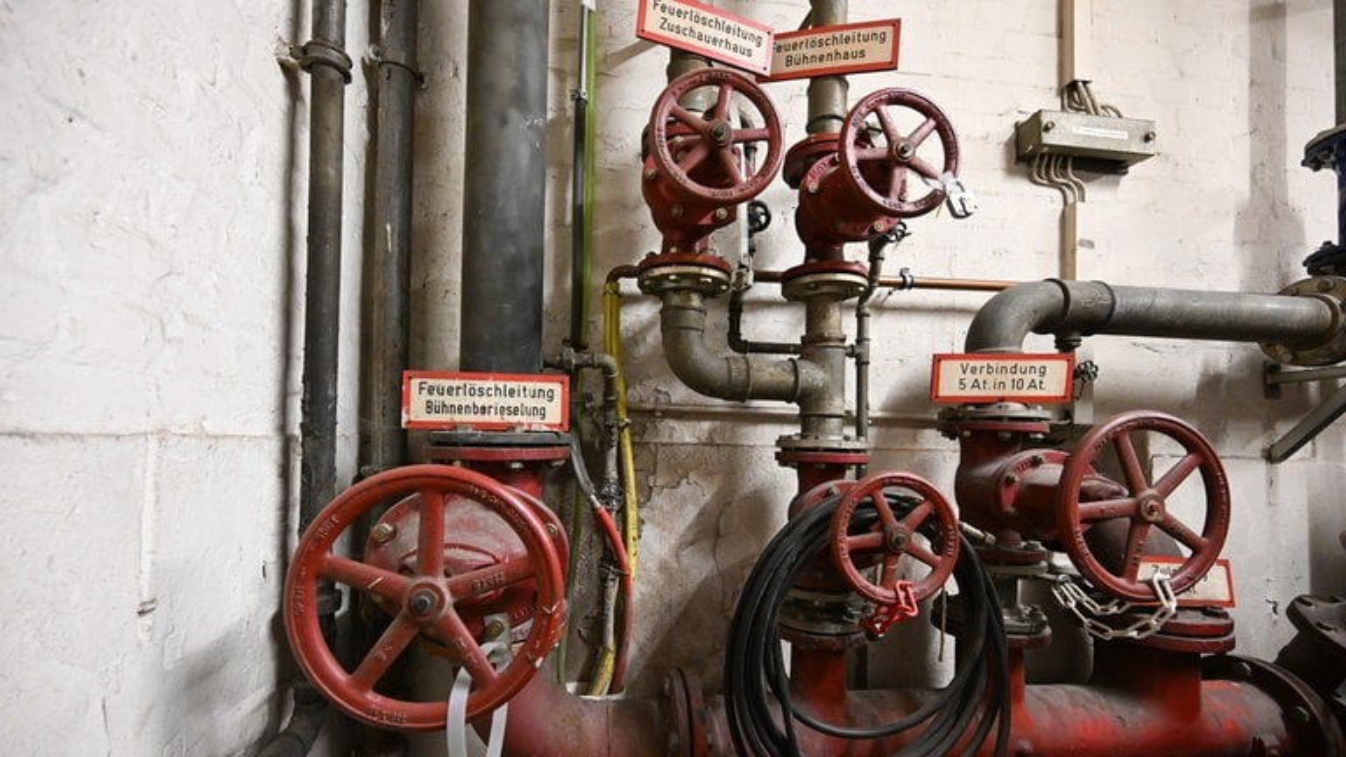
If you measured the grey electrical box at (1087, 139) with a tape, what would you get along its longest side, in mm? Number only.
315

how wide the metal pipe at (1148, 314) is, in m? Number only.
0.093

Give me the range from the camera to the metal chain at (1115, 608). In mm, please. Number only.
1139

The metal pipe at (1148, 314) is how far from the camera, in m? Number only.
1.358

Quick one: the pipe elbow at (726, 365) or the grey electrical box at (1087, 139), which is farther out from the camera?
grey electrical box

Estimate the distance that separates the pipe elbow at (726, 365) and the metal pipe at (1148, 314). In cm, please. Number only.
87.6

